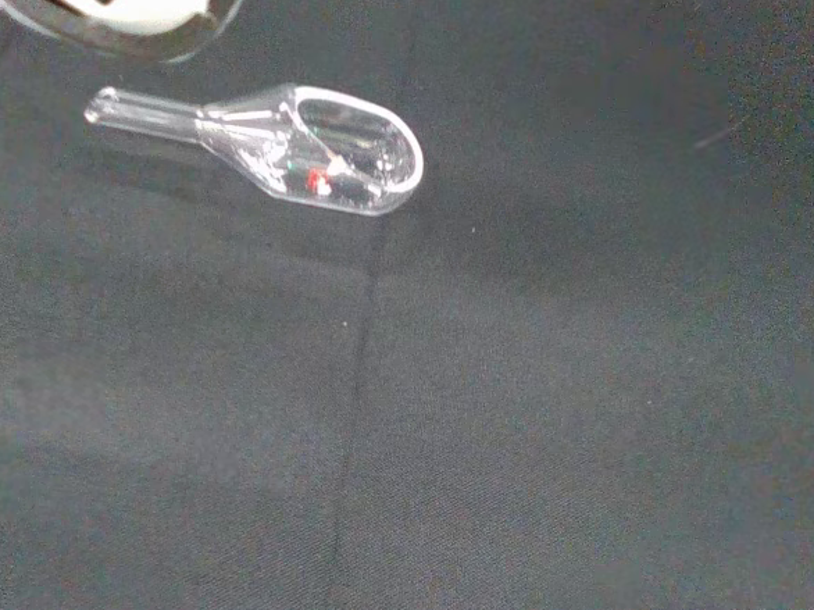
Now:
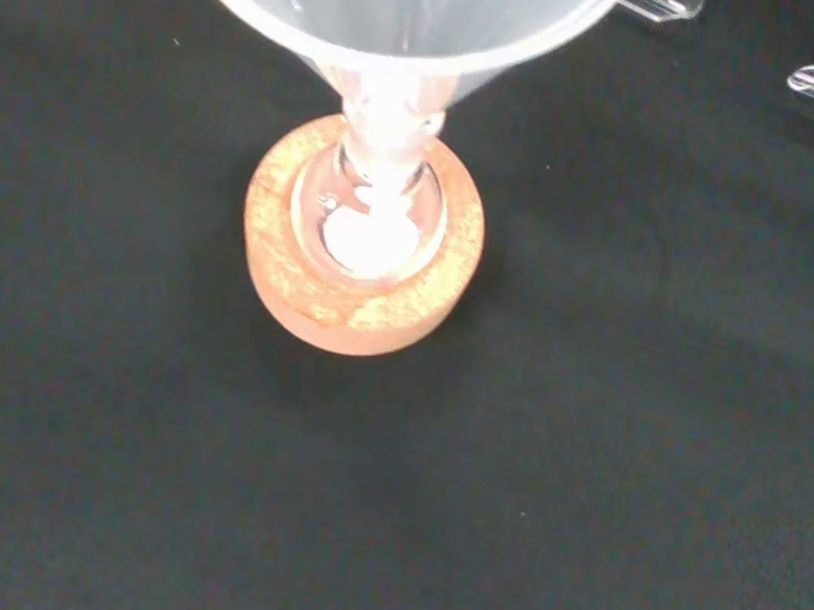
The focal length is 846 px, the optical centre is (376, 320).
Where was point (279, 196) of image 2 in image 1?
out of view
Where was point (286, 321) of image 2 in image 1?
out of view
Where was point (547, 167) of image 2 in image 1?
out of view
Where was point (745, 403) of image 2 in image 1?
[20, 533]
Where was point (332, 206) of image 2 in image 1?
out of view
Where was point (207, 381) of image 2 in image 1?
out of view
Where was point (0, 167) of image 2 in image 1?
out of view
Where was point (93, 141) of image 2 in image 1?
out of view
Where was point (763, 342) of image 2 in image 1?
[55, 440]
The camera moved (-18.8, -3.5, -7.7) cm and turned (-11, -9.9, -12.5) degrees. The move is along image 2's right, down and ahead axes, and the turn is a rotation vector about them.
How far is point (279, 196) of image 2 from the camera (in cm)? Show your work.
In image 1: out of view, so can't triangulate
Estimated depth ≈ 27.8 cm
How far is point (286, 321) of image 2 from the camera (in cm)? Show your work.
In image 1: out of view, so can't triangulate
Estimated depth ≈ 28.7 cm
